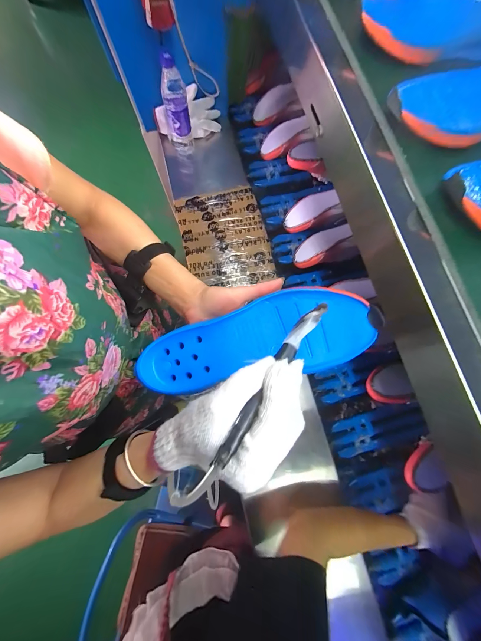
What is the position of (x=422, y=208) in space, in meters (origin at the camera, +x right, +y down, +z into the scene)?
(0.227, -0.140, 0.296)

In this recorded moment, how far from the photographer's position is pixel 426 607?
1.647ft

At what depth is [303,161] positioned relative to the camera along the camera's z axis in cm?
66.2

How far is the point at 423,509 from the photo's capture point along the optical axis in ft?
1.74

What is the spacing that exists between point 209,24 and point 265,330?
0.84 metres

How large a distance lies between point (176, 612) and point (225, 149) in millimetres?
1206

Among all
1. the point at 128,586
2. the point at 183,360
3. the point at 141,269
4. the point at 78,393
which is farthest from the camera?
the point at 128,586

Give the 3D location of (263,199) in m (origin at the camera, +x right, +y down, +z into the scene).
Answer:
(0.072, -0.381, 0.746)

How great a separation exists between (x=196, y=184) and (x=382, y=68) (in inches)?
23.88

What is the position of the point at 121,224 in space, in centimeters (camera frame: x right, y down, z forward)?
(-16.6, -13.4, 33.0)

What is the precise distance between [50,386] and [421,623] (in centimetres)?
92.7

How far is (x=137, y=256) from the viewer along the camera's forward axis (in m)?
0.33

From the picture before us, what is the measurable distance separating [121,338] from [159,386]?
7.0 cm

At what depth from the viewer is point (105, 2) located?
523mm

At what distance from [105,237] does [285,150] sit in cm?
67.8

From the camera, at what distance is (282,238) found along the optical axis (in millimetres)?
729

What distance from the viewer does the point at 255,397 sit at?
19.3 centimetres

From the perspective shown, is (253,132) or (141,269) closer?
(141,269)

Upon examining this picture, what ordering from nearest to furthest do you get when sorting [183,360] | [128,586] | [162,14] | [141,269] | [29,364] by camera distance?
[29,364] < [183,360] < [141,269] < [162,14] < [128,586]

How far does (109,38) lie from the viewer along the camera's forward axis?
0.58 metres

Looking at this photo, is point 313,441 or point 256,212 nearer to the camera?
point 313,441

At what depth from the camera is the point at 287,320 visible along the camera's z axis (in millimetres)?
288

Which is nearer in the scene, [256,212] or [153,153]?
[256,212]
